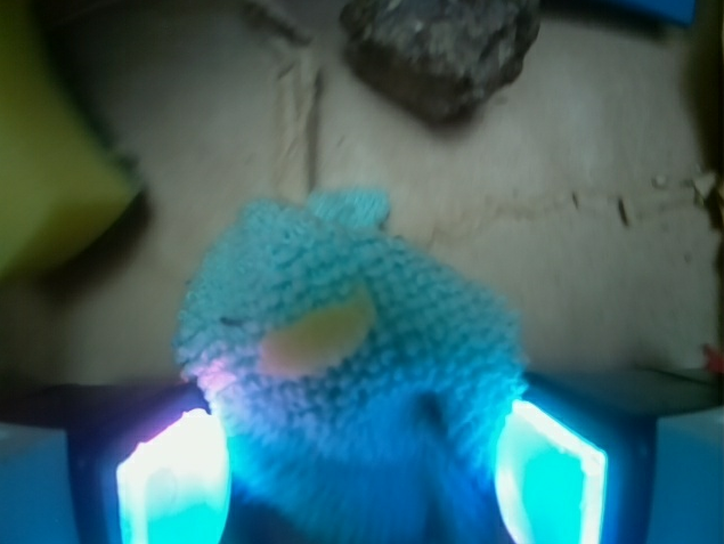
Along the viewing direction, how far away is the surface at x=560, y=135? In inches, please. Return JSON.
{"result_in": 3.7}
2 inches — is the surface at x=710, y=159 closer than that to the camera? Return JSON.
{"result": false}
Depth reading at the surface at x=593, y=261? In inches, please. Return JSON.
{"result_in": 3.6}
Calculate the distance from the surface at x=710, y=159 to the surface at x=276, y=193. In inches, please. Return JSON.
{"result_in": 4.5}
